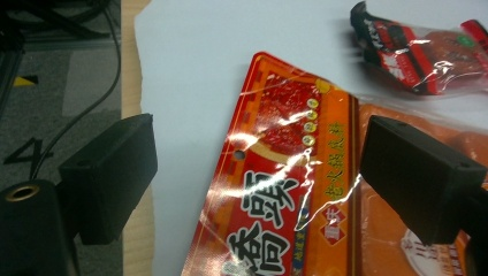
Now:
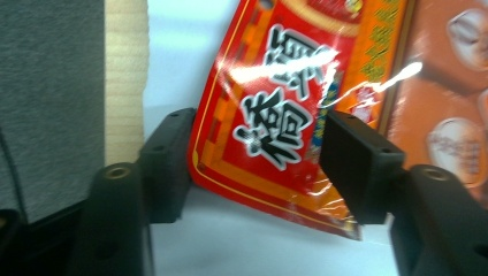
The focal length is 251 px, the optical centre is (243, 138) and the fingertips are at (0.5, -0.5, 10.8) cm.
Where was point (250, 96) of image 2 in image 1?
[233, 233]
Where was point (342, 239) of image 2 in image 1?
out of view
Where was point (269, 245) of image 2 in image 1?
out of view
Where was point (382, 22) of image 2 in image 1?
[333, 149]
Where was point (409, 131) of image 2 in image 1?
[380, 241]
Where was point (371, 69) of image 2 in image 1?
[332, 190]
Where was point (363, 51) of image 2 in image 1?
[323, 176]
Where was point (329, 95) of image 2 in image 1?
[301, 219]
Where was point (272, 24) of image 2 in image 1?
[245, 171]
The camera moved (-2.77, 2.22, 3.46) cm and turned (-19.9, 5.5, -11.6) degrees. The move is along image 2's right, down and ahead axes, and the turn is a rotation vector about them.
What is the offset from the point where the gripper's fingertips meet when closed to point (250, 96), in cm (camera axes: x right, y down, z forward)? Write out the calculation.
In image 1: (233, 233)
Lens distortion: small
Corrected for the turn = (233, 233) rotated by (19.9, -5.5, 11.6) degrees = (201, 137)
Shift in x = 201 − 250 = -49 px
Pixels from centre = 201 − 243 = -42 px
Depth = (focal length × move right − pixels from centre × move ahead) ÷ shift = (251 × (-2.77) − (-42) × 3.46) ÷ (-49) = (-695.27 − (-145.32)) ÷ (-49) = -549.95 ÷ (-49) = 11.2 cm
Right of the camera = (x − centre x) × depth ÷ focal length = (250 − 243) × 11.2 ÷ 251 = 0.3 cm
Down from the camera = (y − centre y) × depth ÷ focal length = (96 − 138) × 11.2 ÷ 251 = -1.9 cm
From the fingertips = (right, down, depth) − fingertips = (0.3, -1.9, 11.2) − (0.5, -0.5, 10.8) = (-0.2, -1.4, 0.4) cm
Would closing now pinch that exact spot? maybe
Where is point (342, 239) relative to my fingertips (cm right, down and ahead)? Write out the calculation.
In image 1: out of view, so can't triangulate
Depth by eye ≈ 12.4 cm
Right of the camera = (x − centre x) × depth ÷ focal length = (342 − 243) × 12.4 ÷ 251 = 4.9 cm
Down from the camera = (y − centre y) × depth ÷ focal length = (239 − 138) × 12.4 ÷ 251 = 5.0 cm
From the fingertips = (right, down, depth) − fingertips = (4.9, 5.0, 12.4) − (0.5, -0.5, 10.8) = (4.4, 5.5, 1.6) cm
Would closing now pinch that exact spot? no
